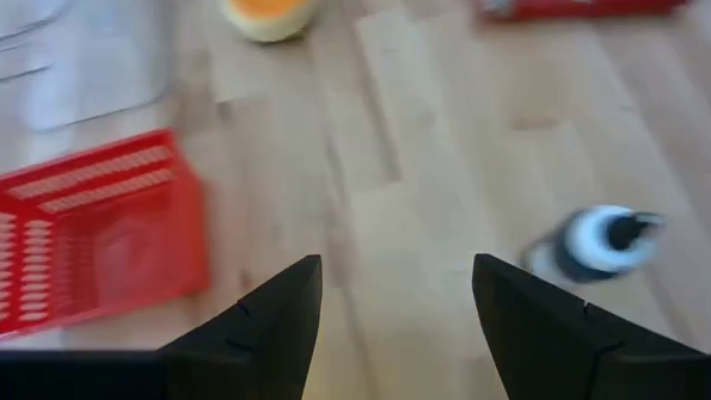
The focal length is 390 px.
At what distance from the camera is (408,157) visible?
0.29m

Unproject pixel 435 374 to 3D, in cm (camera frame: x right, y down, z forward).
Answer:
(5.0, 10.9, 23.9)

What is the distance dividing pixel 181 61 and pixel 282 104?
0.371 feet

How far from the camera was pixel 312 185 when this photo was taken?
29.2 cm

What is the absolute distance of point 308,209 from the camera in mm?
286

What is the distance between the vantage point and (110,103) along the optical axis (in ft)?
1.14

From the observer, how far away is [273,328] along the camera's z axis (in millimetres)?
66

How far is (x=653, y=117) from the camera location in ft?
0.87

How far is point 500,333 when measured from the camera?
0.287 ft

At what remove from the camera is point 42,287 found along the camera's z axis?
29.0 centimetres

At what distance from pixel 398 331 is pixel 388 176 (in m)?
0.11

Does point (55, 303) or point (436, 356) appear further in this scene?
point (55, 303)

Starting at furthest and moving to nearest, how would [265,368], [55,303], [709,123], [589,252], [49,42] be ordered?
[49,42] > [55,303] > [709,123] > [589,252] > [265,368]

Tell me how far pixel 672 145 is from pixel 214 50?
369 mm

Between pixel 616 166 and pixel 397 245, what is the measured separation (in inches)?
6.29

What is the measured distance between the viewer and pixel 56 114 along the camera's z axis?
35.4 cm

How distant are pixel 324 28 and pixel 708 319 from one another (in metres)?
0.34

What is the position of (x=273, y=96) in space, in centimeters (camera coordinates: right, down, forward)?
(-6.8, -8.7, 32.4)

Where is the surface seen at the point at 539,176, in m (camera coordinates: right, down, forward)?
(0.129, -0.017, 0.266)

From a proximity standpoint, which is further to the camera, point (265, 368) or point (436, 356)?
point (436, 356)

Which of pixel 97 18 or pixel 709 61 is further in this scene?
pixel 97 18

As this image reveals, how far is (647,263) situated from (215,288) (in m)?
0.29

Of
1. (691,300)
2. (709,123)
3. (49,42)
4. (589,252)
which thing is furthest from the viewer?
(49,42)
